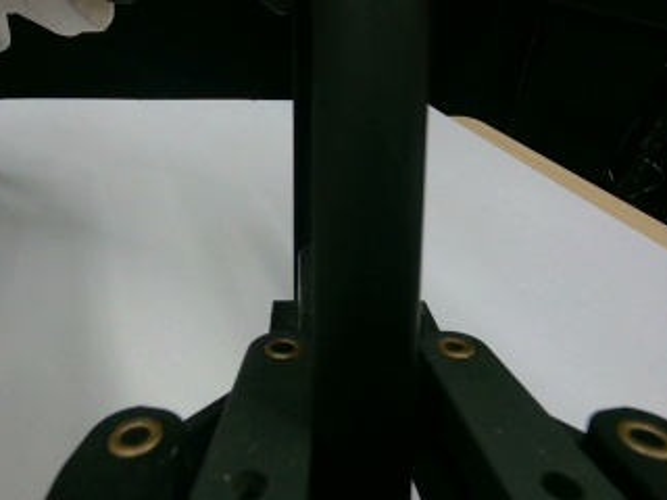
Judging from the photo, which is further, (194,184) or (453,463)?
(194,184)

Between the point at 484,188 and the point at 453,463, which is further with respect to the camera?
the point at 484,188

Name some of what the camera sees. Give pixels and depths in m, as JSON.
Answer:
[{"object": "black rod", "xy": [361, 157], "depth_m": 0.048}]

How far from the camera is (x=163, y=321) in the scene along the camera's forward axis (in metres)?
0.227

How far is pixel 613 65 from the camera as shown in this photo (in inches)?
54.13

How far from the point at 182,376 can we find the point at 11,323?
0.090 meters

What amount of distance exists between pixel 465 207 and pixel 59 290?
0.308 meters

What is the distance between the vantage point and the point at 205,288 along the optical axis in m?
0.253

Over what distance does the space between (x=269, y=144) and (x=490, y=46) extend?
1.230 m

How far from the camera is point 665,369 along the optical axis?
0.264 meters

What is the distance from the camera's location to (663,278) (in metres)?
0.348

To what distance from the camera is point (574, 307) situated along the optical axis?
0.299 meters

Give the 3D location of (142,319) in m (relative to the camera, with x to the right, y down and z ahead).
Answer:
(-0.098, 0.036, 0.226)

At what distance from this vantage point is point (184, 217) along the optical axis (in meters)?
0.307

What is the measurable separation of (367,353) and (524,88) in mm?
1692

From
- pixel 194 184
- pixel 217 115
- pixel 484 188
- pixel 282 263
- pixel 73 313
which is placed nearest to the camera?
pixel 73 313

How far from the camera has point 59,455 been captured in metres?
0.164

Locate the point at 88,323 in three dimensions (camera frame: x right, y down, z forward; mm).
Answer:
(-122, 37, 218)
